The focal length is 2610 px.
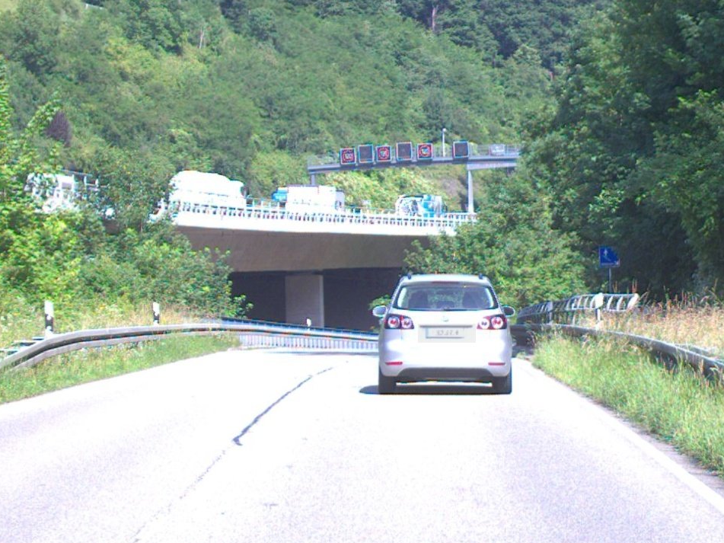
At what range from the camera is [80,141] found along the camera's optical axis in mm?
63607

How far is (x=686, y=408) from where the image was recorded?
933 inches

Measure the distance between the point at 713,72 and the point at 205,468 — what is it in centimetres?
4542

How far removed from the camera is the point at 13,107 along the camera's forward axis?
63007mm

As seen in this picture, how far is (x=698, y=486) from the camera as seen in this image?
18429 millimetres

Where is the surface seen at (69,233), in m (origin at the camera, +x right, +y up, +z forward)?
(-7.68, 0.99, 68.81)

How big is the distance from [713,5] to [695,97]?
7.59ft

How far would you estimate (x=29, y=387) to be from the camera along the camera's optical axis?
32.2 m

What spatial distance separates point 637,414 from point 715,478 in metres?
7.95

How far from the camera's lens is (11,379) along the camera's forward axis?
32137 millimetres

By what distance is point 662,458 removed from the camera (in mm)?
20931

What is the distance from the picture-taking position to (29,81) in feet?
207

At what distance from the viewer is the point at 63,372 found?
1501 inches

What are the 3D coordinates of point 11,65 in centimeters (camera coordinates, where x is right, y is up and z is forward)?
(-843, 492, 6297)

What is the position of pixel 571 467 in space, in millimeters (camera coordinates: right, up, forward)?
(1617, -1504, 20073)
